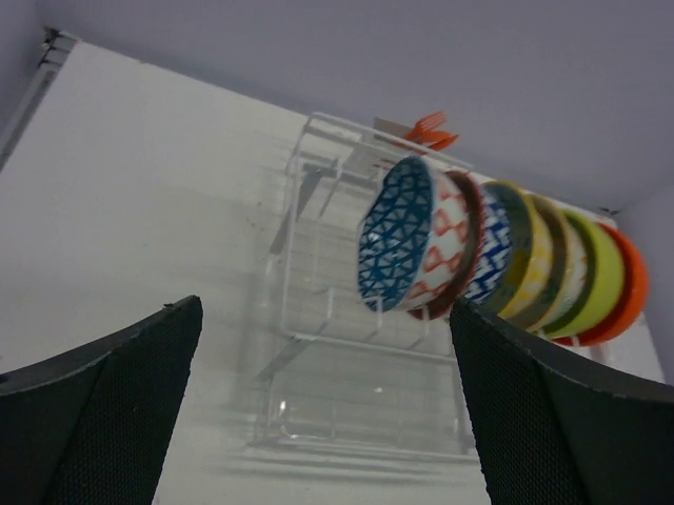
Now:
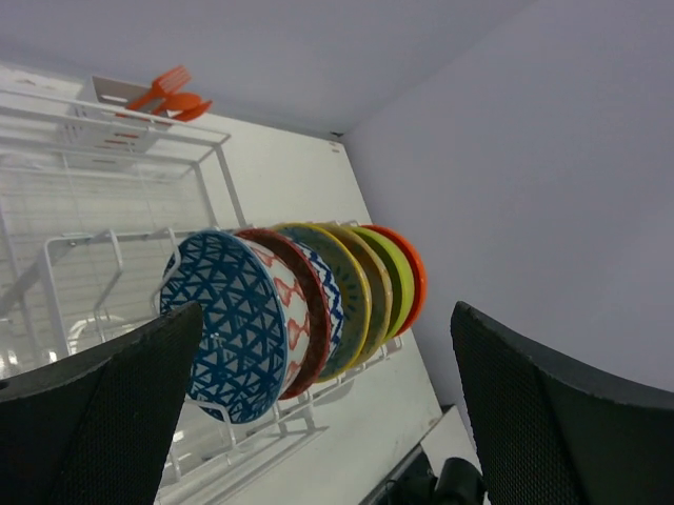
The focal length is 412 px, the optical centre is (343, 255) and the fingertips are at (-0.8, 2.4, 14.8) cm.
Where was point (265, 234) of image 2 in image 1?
[464, 176]
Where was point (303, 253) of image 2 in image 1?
[483, 198]
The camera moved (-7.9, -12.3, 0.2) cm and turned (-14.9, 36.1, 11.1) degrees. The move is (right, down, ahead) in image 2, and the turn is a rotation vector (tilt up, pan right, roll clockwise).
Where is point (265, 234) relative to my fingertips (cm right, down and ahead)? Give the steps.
Same point in image 1: (464, 176)
Lens distortion: small
Corrected for the turn = (464, 176) rotated by (14.9, -36.1, -11.1) degrees = (161, 51)
Shift in y = 51 − 234 = -183 px
Pixels from centre = 51 − 255 = -204 px
Depth = (focal length × move down − pixels from centre × move ahead) / shift = (412 × (-12.3) − (-204) × 0.2) / (-183) = (-5067.6 − (-40.8)) / (-183) = -5026.8 / (-183) = 27.5 cm
Right of the camera = (x − centre x) × depth / focal length = (265 − 343) × 27.5 / 412 = -5.2 cm
Down from the camera = (y − centre y) × depth / focal length = (234 − 255) × 27.5 / 412 = -1.4 cm
Offset = (right, down, depth) − fingertips = (-5.2, -1.4, 27.5) − (-0.8, 2.4, 14.8) = (-4.4, -3.8, 12.7) cm
Between the fingers? no
